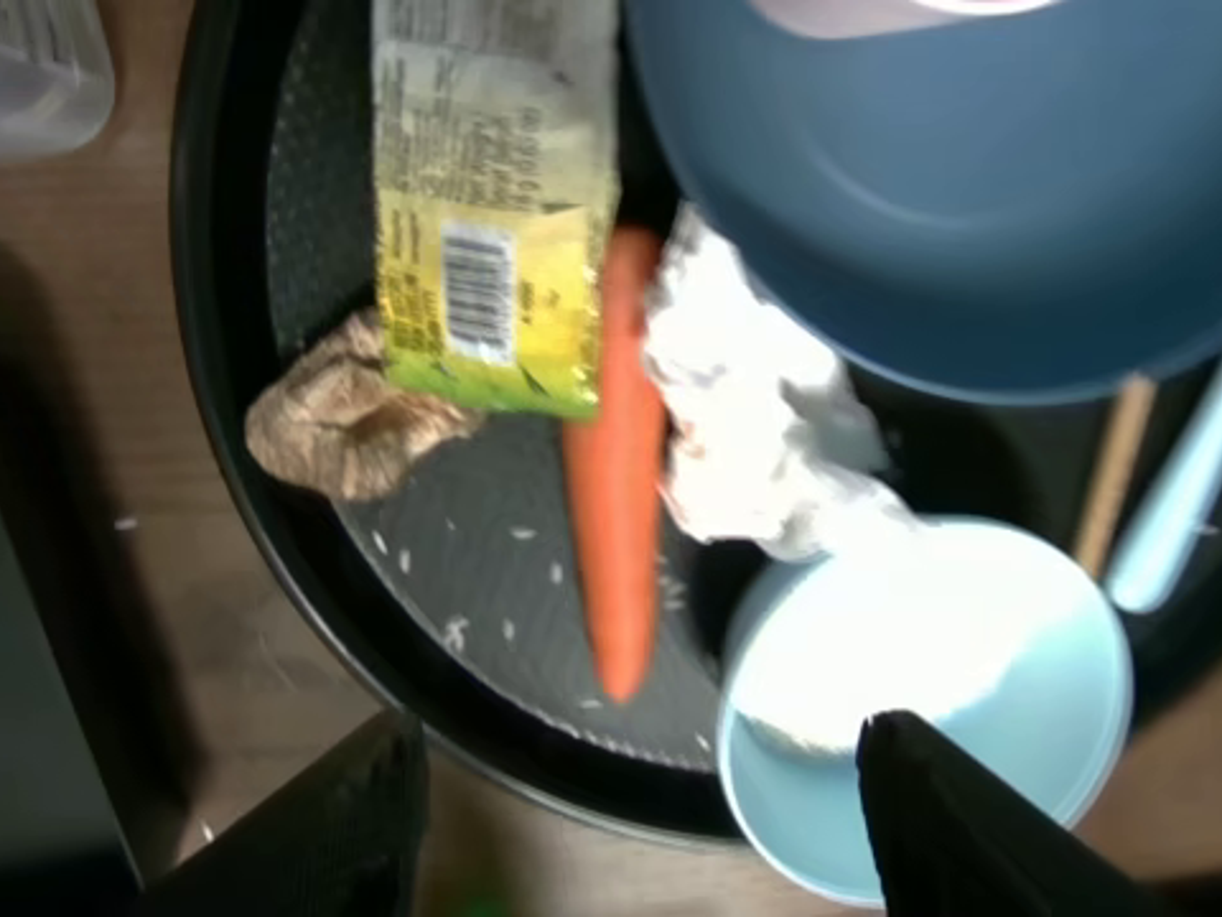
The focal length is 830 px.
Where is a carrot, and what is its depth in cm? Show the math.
Position in the image: (612, 444)
Endpoints: (566, 463), (660, 463)
Apparent size = 660 − 566 = 94 px
Actual size ≈ 2.5 cm
Distance from the camera = focal length × actual size ÷ apparent size = 830 × 2.5 ÷ 94 = 22.1 cm
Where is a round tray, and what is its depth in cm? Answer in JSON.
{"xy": [273, 123], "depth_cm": 20.7}
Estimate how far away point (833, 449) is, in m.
0.226
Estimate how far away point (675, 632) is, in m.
0.261
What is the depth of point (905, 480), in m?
0.260
